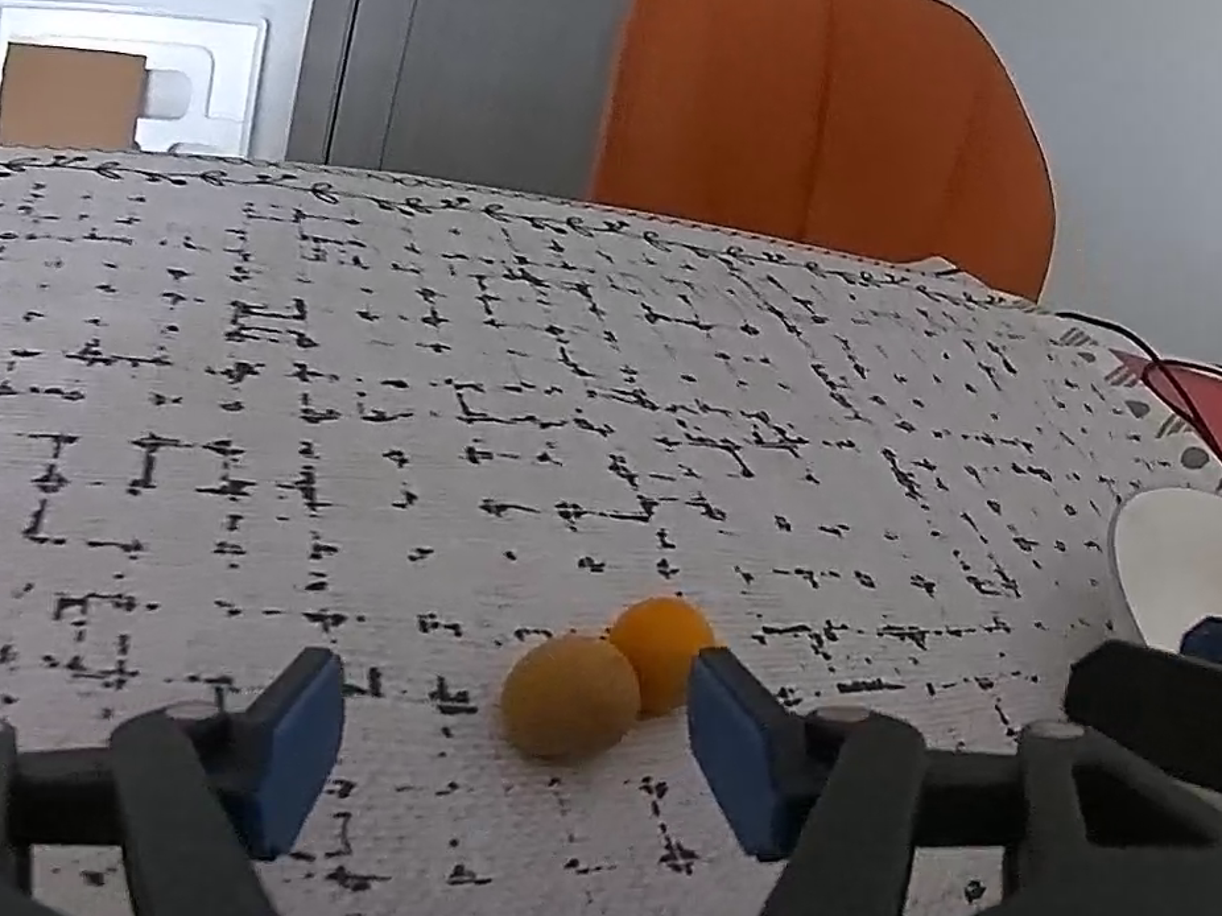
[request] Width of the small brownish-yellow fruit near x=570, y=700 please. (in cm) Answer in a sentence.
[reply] In reality, the small brownish-yellow fruit near x=570, y=700 is 2.8 cm wide.
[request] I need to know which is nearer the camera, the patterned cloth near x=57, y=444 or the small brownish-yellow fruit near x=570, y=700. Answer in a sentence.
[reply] Comparing how far the patterned cloth near x=57, y=444 and the small brownish-yellow fruit near x=570, y=700 are from the camera, the nearer is the small brownish-yellow fruit.
